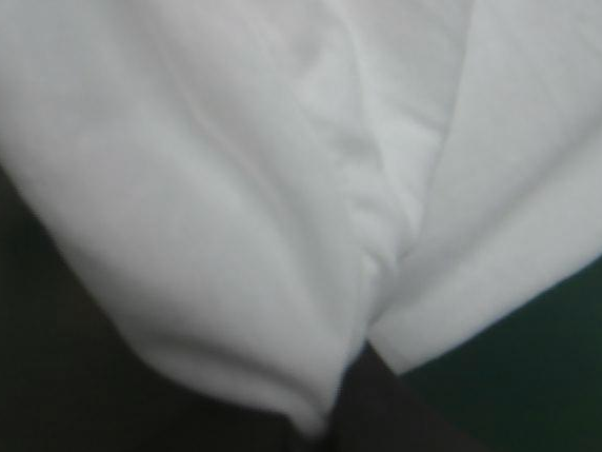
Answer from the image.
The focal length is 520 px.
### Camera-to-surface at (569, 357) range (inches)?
Around 4.9 inches.

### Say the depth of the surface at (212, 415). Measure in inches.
Around 2.9 inches.

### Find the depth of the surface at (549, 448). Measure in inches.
Around 5.2 inches.

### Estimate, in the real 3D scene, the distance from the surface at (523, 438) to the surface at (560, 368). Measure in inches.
Around 0.8 inches.

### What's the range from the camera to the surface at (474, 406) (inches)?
Around 5.0 inches.

